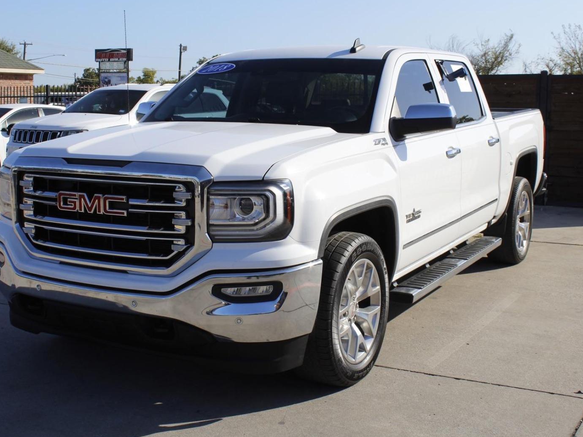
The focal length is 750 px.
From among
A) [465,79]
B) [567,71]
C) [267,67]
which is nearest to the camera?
[267,67]

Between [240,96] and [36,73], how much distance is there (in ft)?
140

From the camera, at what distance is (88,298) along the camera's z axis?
3.76 metres

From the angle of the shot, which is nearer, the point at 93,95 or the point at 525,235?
the point at 525,235

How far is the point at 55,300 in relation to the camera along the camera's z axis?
153 inches

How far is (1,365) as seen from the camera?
4.61m

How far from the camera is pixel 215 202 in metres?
3.60

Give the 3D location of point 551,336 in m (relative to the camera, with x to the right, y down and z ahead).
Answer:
(1.80, 0.82, 5.22)

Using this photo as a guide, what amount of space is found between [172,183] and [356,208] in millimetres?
1067

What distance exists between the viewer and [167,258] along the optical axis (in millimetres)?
3655

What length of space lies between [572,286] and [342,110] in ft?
10.1

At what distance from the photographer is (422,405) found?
13.2ft

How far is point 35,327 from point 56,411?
493 millimetres

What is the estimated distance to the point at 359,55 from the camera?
5.23 m

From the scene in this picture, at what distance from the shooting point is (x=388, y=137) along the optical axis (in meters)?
4.70

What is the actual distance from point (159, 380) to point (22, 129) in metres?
8.95

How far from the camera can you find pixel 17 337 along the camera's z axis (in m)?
5.11

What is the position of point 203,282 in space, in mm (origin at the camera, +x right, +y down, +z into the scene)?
(-414, 301, 3536)

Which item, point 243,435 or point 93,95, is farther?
point 93,95

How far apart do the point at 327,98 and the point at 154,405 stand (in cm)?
225

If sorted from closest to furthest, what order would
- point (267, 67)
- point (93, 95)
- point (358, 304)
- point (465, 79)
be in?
point (358, 304)
point (267, 67)
point (465, 79)
point (93, 95)

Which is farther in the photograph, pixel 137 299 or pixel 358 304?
pixel 358 304

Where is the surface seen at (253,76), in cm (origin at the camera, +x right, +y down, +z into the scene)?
(-27, -101, 533)
